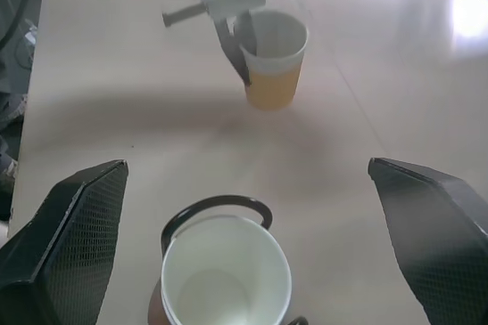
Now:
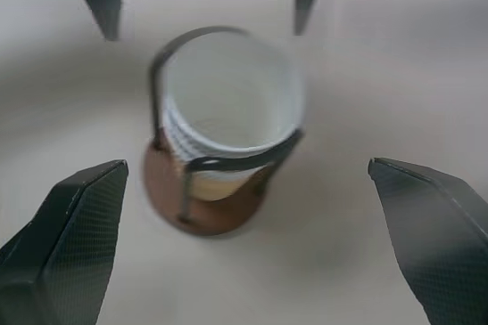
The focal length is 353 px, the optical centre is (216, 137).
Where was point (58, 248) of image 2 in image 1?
on the gripper
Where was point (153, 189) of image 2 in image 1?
[160, 317]
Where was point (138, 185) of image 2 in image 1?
[147, 309]
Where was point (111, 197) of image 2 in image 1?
on the gripper
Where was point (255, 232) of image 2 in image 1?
out of view
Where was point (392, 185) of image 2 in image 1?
on the gripper
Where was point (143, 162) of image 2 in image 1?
[156, 285]
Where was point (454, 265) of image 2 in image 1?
on the gripper
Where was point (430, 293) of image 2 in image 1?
on the gripper
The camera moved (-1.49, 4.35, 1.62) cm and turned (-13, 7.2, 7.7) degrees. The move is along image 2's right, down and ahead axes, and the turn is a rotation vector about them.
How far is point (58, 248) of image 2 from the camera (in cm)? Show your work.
Match in image 1: it moves with the camera, so can't triangulate
Estimated depth ≈ 6.1 cm
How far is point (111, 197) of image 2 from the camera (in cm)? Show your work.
Match in image 1: it moves with the camera, so can't triangulate
Estimated depth ≈ 9.1 cm
